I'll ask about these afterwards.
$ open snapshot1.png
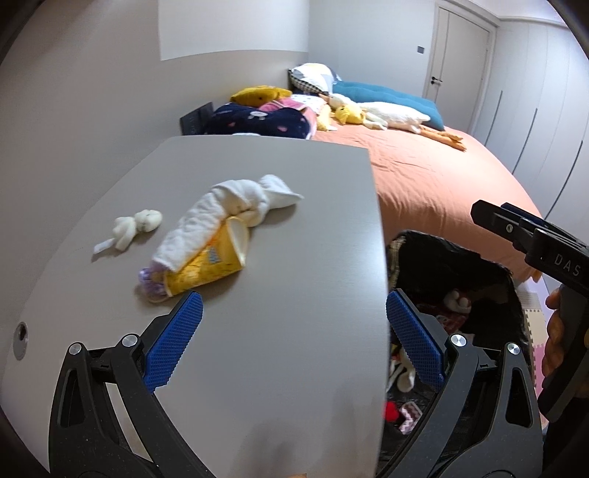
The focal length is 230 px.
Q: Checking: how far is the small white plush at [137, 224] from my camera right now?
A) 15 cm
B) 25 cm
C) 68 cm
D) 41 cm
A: B
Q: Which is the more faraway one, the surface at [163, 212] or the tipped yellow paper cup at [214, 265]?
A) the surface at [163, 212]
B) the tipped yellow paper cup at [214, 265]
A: A
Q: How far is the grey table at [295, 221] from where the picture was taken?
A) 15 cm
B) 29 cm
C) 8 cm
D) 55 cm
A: B
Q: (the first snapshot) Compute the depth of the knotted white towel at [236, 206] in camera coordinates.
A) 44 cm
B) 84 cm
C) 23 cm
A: C
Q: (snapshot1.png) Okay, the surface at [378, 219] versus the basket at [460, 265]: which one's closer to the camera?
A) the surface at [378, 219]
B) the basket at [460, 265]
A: A
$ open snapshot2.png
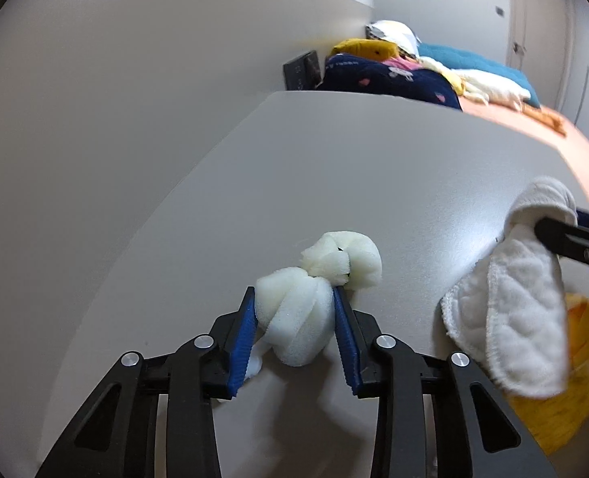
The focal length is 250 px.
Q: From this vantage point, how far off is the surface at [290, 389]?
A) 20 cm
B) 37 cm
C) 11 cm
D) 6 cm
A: C
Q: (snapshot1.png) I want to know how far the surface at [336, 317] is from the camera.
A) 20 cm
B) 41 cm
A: A
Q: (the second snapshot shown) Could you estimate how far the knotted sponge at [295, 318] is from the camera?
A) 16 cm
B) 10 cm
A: B
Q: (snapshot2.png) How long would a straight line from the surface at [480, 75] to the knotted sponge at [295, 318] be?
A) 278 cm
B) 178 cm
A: B
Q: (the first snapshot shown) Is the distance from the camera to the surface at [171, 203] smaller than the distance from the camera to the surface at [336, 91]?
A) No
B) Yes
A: B
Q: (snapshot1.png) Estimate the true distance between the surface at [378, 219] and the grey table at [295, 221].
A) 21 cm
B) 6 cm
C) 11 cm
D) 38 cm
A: C
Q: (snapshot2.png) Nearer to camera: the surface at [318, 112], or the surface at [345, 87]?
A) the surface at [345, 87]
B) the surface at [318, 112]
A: B
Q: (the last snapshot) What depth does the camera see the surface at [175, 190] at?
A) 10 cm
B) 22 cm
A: B
